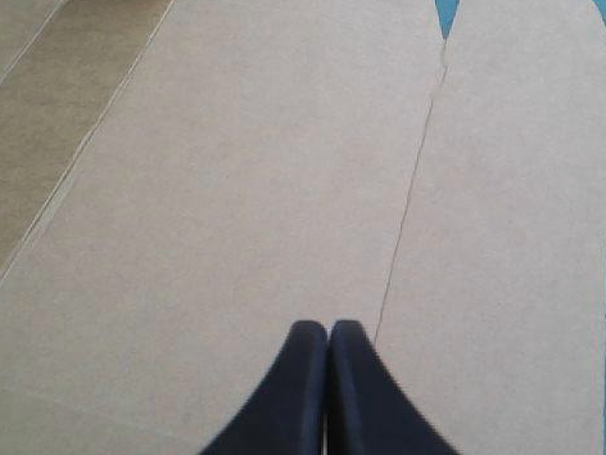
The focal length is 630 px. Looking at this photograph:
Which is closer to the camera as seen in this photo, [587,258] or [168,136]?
[587,258]

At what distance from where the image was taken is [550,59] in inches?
14.87

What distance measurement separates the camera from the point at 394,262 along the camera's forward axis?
31.2 centimetres

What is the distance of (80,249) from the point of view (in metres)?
0.33

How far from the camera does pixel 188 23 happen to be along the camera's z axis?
424mm

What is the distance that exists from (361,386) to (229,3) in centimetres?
38.7

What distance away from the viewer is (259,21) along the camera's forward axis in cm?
42.0

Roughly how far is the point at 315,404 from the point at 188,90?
0.33 meters

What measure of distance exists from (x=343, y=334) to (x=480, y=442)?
0.588ft

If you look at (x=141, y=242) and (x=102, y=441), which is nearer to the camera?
(x=102, y=441)

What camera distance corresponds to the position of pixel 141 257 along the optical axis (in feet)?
1.07

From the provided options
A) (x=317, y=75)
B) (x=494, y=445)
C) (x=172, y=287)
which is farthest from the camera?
(x=317, y=75)

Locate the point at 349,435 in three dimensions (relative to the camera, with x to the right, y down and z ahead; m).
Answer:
(0.006, 0.026, 0.082)

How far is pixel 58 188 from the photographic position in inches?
14.03

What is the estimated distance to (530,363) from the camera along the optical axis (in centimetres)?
28.0

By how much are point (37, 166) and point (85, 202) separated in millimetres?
43

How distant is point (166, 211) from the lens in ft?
1.12

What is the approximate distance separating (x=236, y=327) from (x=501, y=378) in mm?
121

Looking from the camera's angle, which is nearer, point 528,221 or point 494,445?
point 494,445

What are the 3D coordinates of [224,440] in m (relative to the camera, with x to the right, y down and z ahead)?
(-0.010, 0.026, 0.081)

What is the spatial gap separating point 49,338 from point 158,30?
0.721 ft

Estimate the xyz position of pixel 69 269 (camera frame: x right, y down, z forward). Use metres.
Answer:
(-0.117, 0.021, 0.326)

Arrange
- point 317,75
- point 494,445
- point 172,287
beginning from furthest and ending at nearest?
point 317,75 → point 172,287 → point 494,445
